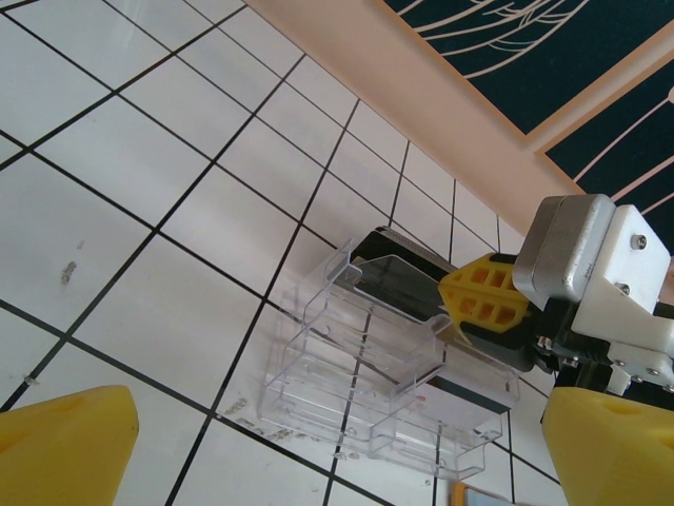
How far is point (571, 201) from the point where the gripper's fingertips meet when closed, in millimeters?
120

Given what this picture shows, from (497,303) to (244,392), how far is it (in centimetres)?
17.9

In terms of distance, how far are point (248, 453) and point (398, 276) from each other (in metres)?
0.15

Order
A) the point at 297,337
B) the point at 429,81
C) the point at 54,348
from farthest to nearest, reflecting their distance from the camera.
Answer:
the point at 429,81 → the point at 297,337 → the point at 54,348

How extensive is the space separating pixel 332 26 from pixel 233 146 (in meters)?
0.30

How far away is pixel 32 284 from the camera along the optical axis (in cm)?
24.7

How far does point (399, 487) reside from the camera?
324mm

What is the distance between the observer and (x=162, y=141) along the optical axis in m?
0.36

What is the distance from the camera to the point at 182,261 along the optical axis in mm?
314

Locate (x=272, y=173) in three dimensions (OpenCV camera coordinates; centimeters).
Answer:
(-6.4, -8.3, 42.2)

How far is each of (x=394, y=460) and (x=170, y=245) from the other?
0.24 m

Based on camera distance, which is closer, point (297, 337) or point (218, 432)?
point (218, 432)

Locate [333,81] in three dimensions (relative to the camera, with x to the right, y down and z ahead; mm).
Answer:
(-2, -249, 596)

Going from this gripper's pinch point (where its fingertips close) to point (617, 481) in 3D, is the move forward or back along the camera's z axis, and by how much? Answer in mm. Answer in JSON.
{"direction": "back", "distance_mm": 22}

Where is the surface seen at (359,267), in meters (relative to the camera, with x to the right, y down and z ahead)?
(0.017, 0.008, 0.281)

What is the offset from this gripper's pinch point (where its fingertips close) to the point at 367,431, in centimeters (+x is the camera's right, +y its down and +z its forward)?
(2.4, 10.6, 23.8)

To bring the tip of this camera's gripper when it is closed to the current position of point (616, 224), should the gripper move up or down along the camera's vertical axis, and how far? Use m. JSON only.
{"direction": "up", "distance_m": 0.045}

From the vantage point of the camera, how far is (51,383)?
0.23 m

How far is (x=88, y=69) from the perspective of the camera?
1.159 ft

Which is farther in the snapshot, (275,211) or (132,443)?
(275,211)

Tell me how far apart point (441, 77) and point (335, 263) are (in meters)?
0.43

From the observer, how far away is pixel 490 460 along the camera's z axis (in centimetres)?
39.7

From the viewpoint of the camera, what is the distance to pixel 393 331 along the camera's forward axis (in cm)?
40.8

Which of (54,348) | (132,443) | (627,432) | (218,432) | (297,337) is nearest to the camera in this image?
(627,432)

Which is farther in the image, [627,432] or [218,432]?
[218,432]

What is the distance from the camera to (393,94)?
2.064 ft

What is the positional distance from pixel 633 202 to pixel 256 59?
0.61 metres
